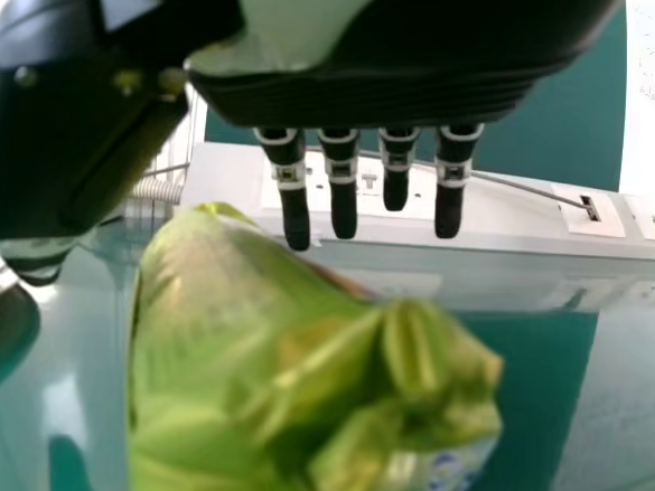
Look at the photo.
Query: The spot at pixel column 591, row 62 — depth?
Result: 552 mm.
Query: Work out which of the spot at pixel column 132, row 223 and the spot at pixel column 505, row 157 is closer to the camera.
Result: The spot at pixel column 132, row 223.
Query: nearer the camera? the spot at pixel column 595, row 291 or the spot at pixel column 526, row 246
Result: The spot at pixel column 595, row 291.
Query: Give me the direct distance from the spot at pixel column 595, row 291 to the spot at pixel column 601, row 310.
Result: 47 mm.
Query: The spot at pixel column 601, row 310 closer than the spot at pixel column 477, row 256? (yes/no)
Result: Yes.
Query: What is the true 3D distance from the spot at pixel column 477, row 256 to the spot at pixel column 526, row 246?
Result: 81 mm.
